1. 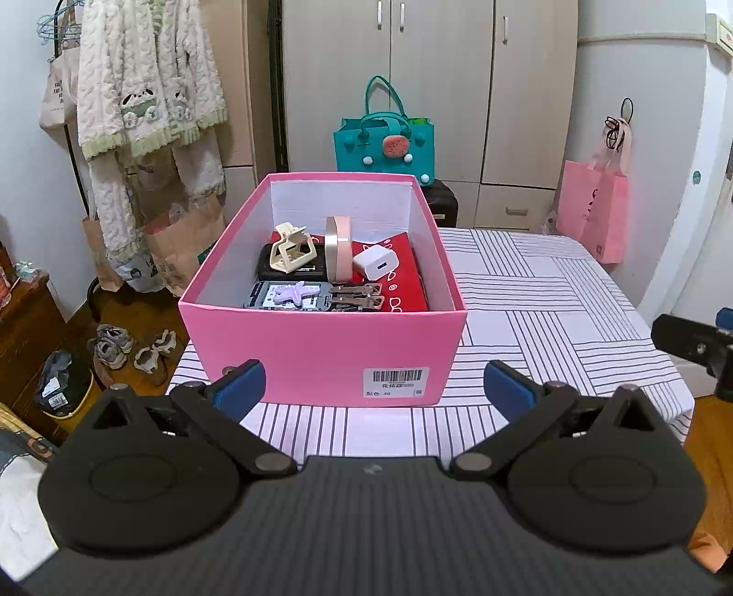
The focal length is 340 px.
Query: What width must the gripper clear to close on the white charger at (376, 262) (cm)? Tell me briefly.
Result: Somewhere near 4.8 cm.
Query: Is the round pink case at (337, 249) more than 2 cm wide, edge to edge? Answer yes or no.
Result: yes
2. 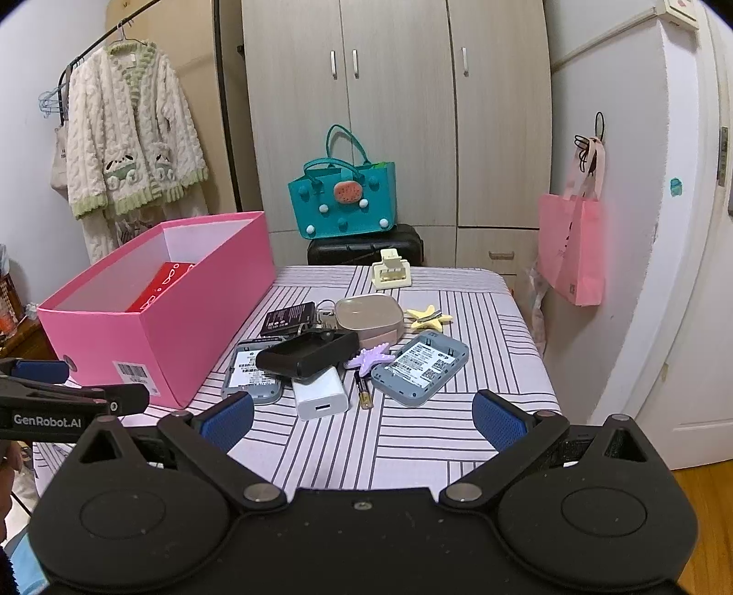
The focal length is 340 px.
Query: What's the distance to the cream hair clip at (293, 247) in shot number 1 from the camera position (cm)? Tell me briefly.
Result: Around 42.1 cm.
